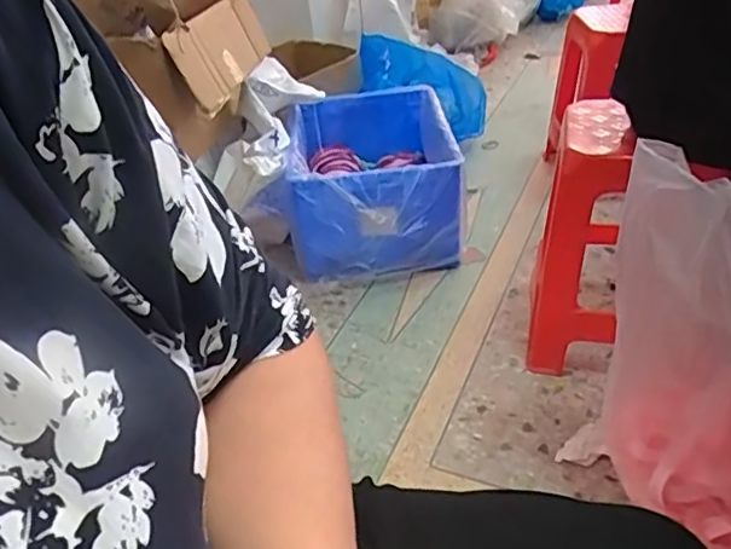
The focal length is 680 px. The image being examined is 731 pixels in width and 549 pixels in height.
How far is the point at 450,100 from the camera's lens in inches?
92.85

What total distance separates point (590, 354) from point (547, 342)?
0.352 ft

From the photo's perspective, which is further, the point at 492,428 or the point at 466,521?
the point at 492,428

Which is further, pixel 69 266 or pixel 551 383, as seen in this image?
pixel 551 383

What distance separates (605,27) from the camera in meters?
1.774

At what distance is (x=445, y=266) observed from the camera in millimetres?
1701

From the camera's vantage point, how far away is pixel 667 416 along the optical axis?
1.006 metres

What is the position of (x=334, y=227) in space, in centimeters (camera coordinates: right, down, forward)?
(-7.3, -10.8, 156.7)

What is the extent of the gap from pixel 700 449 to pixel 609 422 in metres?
0.163

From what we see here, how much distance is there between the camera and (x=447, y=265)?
1.709 metres

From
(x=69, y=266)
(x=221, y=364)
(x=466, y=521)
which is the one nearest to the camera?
(x=69, y=266)

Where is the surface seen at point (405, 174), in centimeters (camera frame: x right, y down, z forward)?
(9.2, -23.0, 155.5)

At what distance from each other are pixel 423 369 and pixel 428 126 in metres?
0.763

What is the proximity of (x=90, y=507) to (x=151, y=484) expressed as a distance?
0.025m

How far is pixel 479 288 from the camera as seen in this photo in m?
1.688

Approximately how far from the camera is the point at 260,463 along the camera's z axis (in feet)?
0.977

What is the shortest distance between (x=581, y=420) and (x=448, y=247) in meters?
0.574

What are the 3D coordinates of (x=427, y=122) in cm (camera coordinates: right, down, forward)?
(17.0, -41.9, 186.6)

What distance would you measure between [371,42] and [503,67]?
72.8 cm

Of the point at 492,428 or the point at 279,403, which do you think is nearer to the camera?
the point at 279,403

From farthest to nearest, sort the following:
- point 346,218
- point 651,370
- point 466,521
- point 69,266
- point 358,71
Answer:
point 358,71
point 346,218
point 651,370
point 466,521
point 69,266

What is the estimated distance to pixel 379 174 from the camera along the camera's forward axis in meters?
1.579

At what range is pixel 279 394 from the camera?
323 mm
